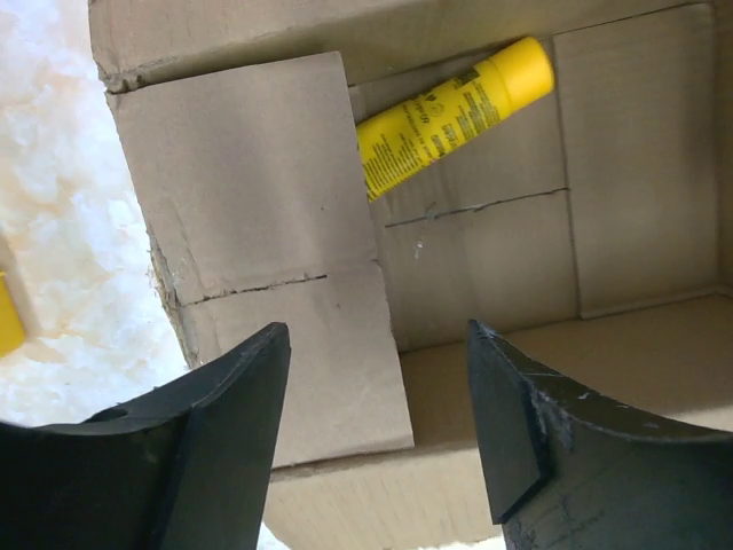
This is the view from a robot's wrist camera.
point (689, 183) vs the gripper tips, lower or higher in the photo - Higher.
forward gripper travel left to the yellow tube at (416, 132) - 12 centimeters.
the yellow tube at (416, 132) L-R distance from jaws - Right 2 centimeters.
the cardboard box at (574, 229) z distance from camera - 25 centimeters.
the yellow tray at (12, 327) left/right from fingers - Left 23 centimeters.
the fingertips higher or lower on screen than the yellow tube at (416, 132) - Lower.
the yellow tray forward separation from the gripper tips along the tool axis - 7 centimeters.
